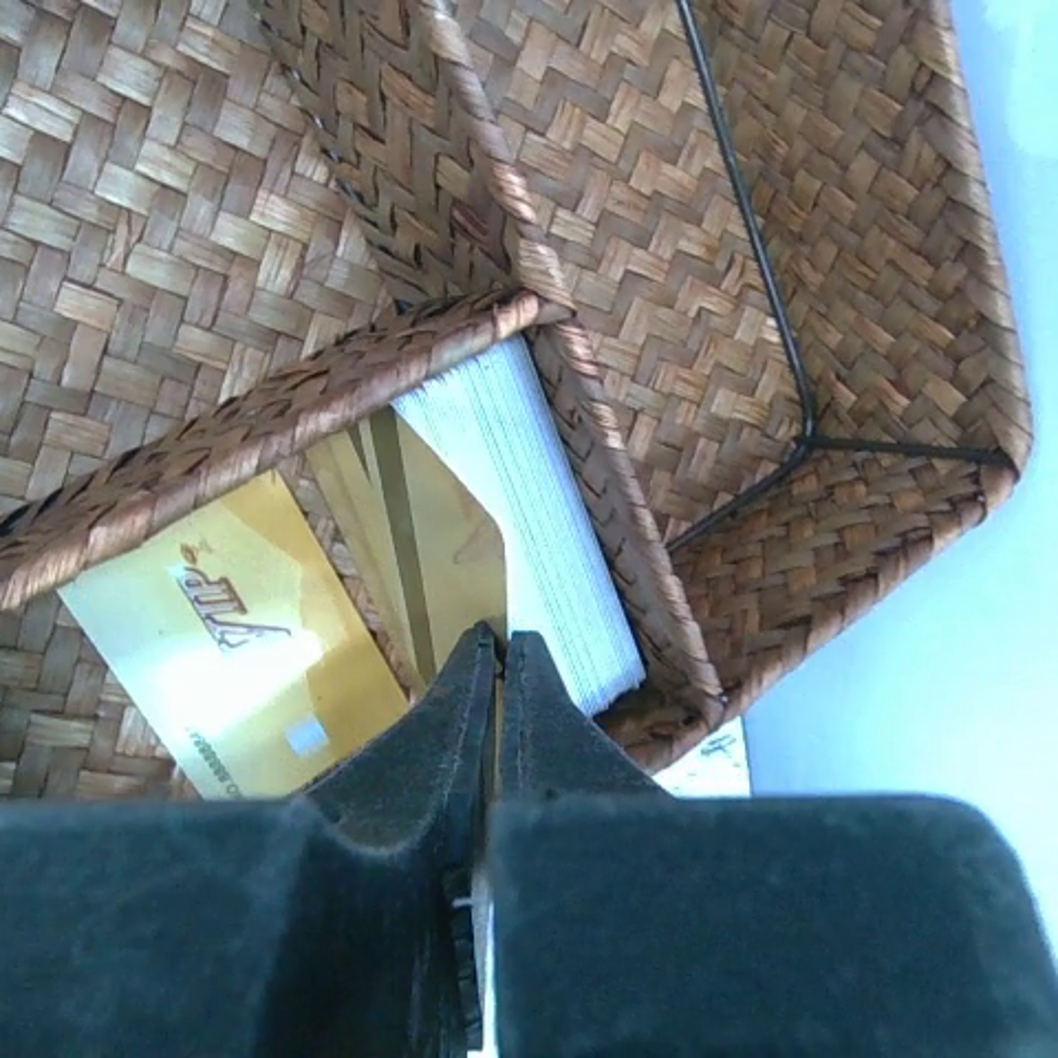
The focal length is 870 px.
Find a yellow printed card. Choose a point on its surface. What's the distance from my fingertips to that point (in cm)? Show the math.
Where the fingertips would meet: pixel (510, 649), depth ≈ 14.9 cm
Yellow printed card: pixel (225, 627), depth ≈ 20.3 cm
Forward = object depth − fingertip depth = 20.3 − 14.9 = 5.4 cm
Right of the fingertips ≈ -6.9 cm
Down from the fingertips ≈ 0.2 cm
Distance = √(forward² + right² + down²) = √(5.4² + (-6.9)² + 0.2²) = 8.8 cm
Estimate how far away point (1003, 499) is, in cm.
20.9
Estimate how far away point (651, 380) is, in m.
0.249
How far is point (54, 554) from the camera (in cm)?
11.9
